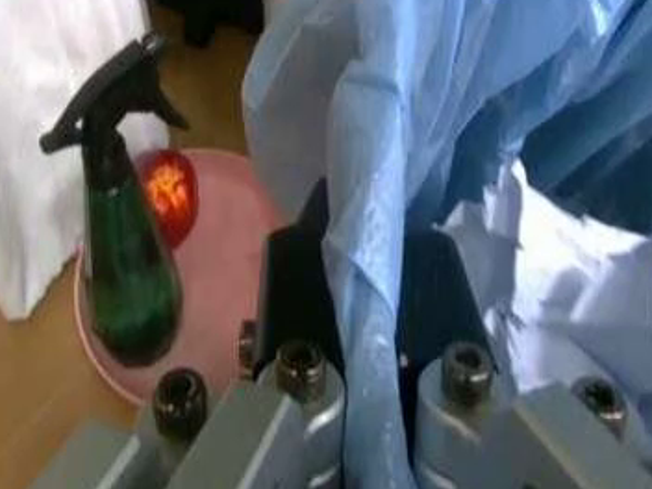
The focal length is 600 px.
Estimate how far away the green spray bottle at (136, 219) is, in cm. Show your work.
True size ≈ 20.9 cm
Endpoints: (96, 73), (171, 342)
Size in the image = √((171 - 96)² + (342 - 73)²) = 279 px
Depth = focal length × true size / size in the image = 600 × 20.9 / 279 = 44.9 cm
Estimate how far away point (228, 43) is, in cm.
71.3
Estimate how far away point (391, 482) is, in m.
0.091
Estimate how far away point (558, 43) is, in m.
0.167
